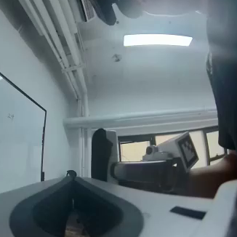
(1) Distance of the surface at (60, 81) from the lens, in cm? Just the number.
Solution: 211.3
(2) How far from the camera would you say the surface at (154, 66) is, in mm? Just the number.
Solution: 2943
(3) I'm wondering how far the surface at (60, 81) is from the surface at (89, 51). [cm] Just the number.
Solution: 91.5
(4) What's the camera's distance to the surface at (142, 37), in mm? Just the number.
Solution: 1578
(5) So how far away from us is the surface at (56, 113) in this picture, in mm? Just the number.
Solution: 1756
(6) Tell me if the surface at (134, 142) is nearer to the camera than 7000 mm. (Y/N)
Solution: Y.
